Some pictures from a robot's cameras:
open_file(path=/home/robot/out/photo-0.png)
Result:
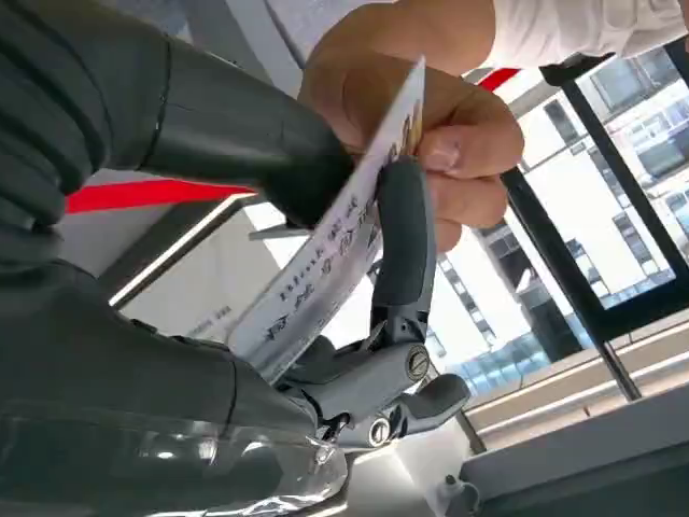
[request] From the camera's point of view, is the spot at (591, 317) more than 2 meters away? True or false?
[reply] True.
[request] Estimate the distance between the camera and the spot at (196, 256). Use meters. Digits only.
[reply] 3.4
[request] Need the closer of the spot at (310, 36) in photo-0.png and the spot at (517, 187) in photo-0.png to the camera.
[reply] spot at (310, 36) in photo-0.png
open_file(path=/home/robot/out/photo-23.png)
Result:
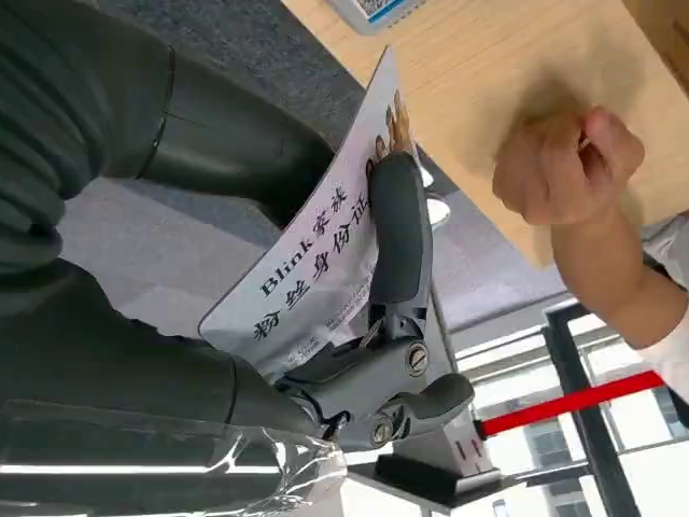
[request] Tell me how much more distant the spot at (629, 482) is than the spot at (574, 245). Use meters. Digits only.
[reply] 2.5
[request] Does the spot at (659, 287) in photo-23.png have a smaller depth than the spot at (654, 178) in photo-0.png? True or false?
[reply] True.
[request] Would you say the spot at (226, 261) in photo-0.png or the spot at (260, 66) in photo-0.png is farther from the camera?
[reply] spot at (226, 261) in photo-0.png
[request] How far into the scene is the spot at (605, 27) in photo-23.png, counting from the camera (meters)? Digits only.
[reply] 0.3
